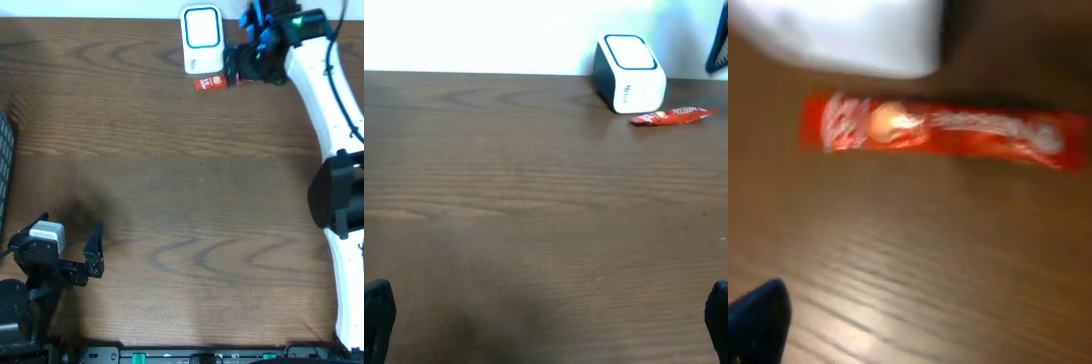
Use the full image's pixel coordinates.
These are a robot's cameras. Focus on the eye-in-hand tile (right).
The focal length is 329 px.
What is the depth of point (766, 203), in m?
0.198
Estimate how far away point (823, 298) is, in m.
0.200
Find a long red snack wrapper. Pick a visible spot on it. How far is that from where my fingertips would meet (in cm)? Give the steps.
Where the fingertips would meet: pixel (936, 301), depth ≈ 9.5 cm
Long red snack wrapper: pixel (945, 133), depth ≈ 18.6 cm
Ahead = object depth - fingertip depth = 18.6 - 9.5 = 9.1 cm
Right of the fingertips ≈ 0.5 cm
Down from the fingertips ≈ -6.2 cm
Distance = √(ahead² + right² + down²) = √(9.1² + 0.5² + (-6.2)²) = 11.0 cm
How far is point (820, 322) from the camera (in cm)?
20.1
